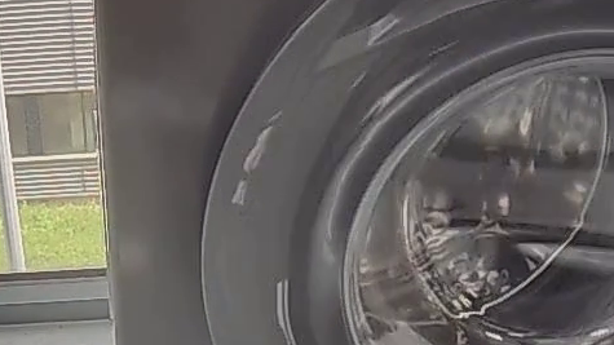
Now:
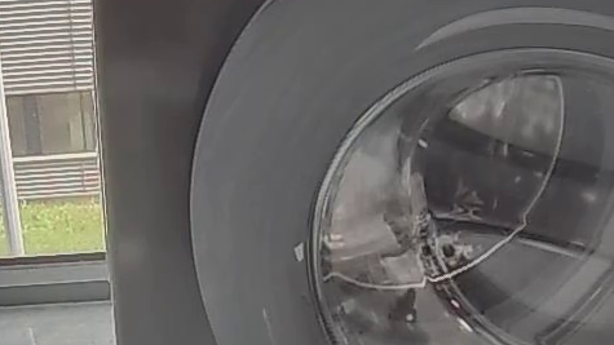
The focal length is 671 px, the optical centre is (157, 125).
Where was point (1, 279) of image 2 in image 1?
out of view
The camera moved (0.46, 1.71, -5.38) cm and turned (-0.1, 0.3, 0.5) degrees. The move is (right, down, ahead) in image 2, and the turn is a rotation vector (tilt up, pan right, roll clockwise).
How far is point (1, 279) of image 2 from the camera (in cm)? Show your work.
In image 1: out of view, so can't triangulate
Depth ≈ 120.7 cm
